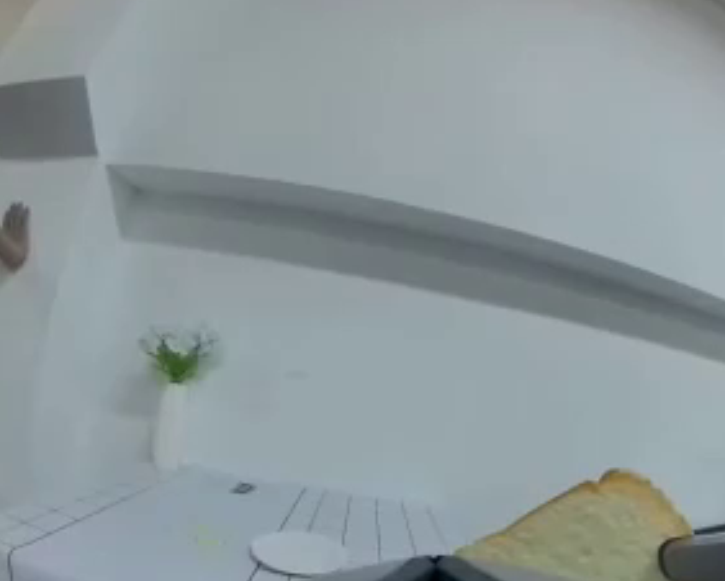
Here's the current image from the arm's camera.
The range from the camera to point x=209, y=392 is 97.7 centimeters.
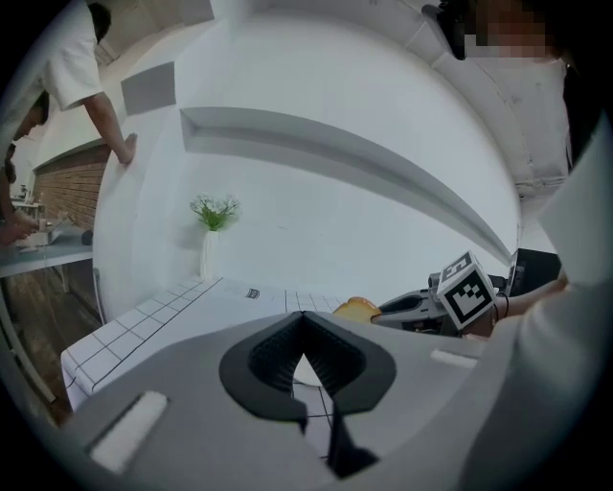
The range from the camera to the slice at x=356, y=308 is 24.0 centimeters.
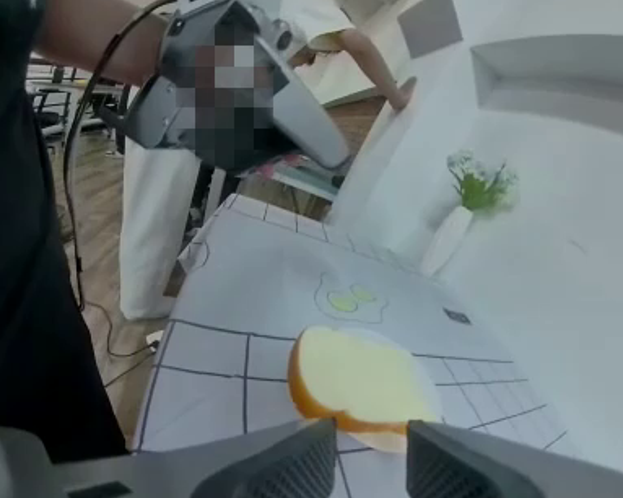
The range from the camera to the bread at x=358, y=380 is 19.4 centimeters.
